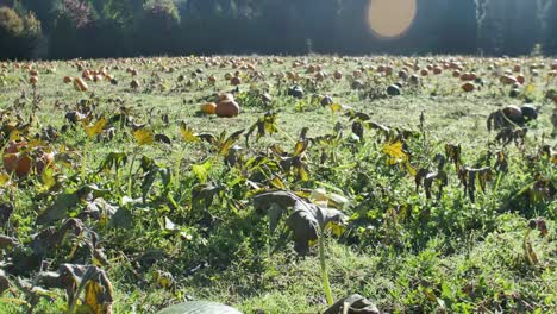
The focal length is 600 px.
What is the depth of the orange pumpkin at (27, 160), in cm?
372.5
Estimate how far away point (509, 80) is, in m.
11.10
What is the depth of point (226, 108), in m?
7.64
